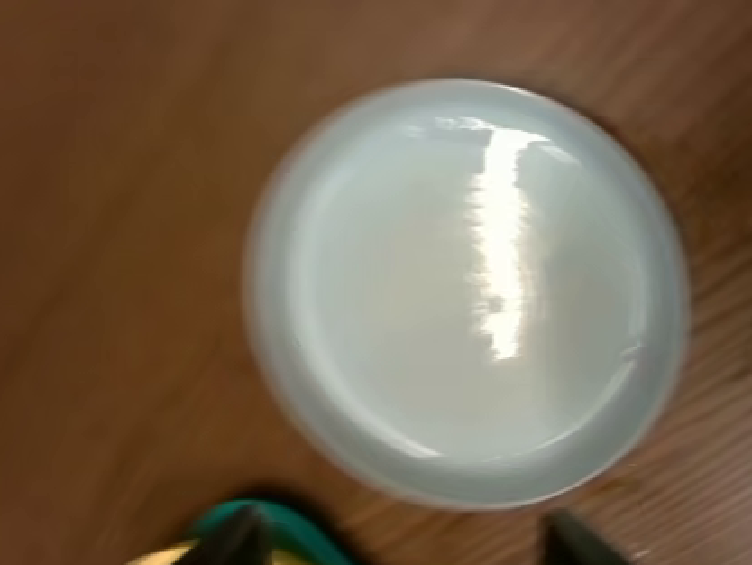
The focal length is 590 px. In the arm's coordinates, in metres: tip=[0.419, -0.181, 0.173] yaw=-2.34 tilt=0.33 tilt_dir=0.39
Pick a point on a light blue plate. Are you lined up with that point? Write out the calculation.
Light blue plate: pixel (464, 287)
Going straight down, the gripper lands at: (525, 291)
Error right in the picture ~ -0.028 m
Error up in the picture ~ 0.000 m
Picture right, in the arm's axes = (cos(yaw), sin(yaw)) = (cos(-2.34), sin(-2.34)) = (-0.696, -0.718)
Picture up, in the arm's axes = (-sin(yaw), cos(yaw)) = (0.718, -0.696)
Move = error right * picture right + error up * picture up = -0.028 * (-0.696, -0.718) + 0.000 * (0.718, -0.696) = (0.019, 0.020) m
Goal = tip + move = (0.419, -0.181) + (0.019, 0.020) = (0.438, -0.161) m
Length of the move = sqrt(0.019**2 + 0.020**2) = 0.028 m
Lined up (within 0.02 m)? 0.028 >= 0.02, so no
